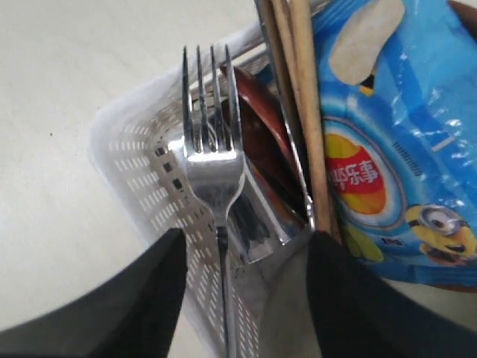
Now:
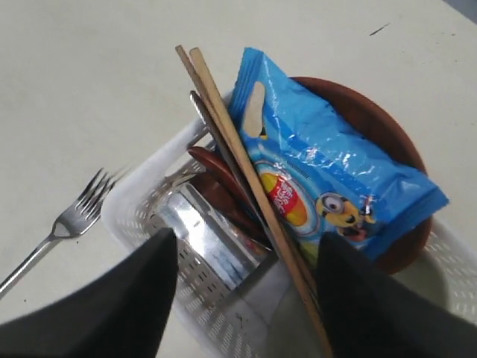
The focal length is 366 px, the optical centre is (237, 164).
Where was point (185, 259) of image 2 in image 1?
[190, 205]
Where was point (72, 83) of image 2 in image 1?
out of view
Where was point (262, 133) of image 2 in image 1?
[366, 84]
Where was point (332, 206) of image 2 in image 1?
[436, 222]
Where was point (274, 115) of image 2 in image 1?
[403, 62]
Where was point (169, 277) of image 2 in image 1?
on the gripper
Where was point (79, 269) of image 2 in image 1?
[49, 169]
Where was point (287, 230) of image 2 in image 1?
[335, 207]
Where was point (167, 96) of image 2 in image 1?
out of view
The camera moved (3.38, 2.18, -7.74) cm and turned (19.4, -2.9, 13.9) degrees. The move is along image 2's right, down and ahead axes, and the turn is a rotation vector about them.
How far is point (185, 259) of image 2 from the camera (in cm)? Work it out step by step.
Same point in image 1: (190, 205)
Lens distortion: small
With the camera's turn undone = (190, 205) rotated by (-19.4, 2.9, -13.9) degrees = (233, 348)
Shift in y = 348 - 259 = 89 px
Pixels from centre = 348 - 164 = 184 px
Depth = (focal length × move down - pixels from centre × move ahead) / shift = (366 × 2.18 - 184 × (-7.74)) / 89 = (797.88 - (-1424.16)) / 89 = 2222.04 / 89 = 25.0 cm
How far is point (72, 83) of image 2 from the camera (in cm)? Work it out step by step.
Same point in image 1: out of view, so can't triangulate
Depth by eye ≈ 33.5 cm
